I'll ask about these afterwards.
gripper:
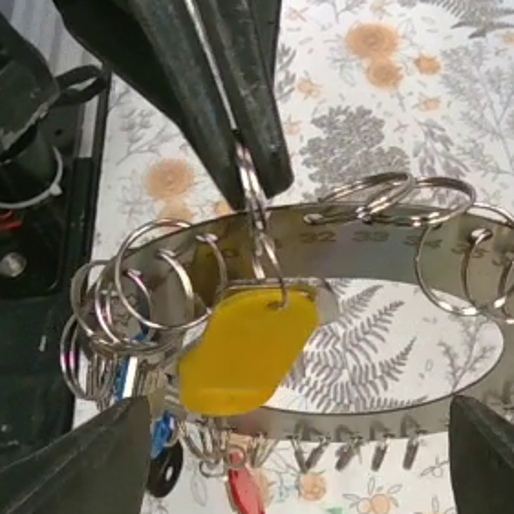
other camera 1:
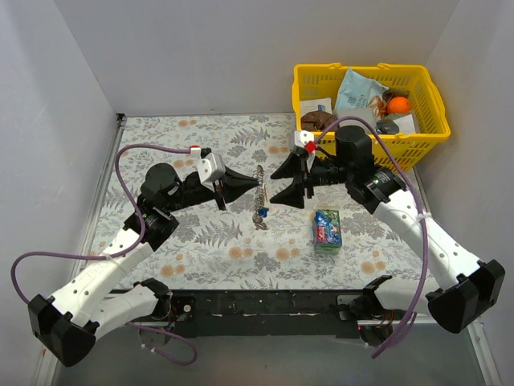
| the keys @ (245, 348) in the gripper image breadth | 19 mm |
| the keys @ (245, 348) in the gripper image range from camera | 147 mm |
